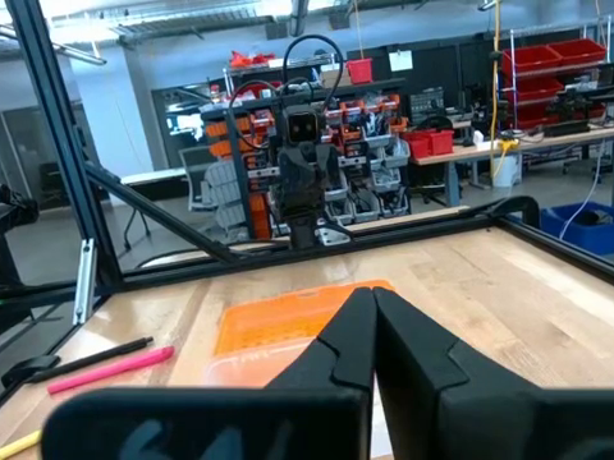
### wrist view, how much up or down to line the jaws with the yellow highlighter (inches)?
10 inches down

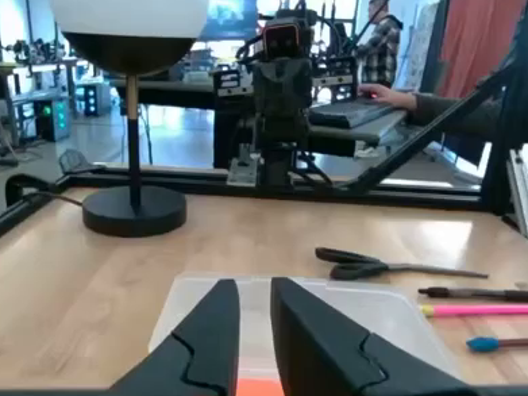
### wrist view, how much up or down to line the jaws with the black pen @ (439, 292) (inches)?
7 inches down

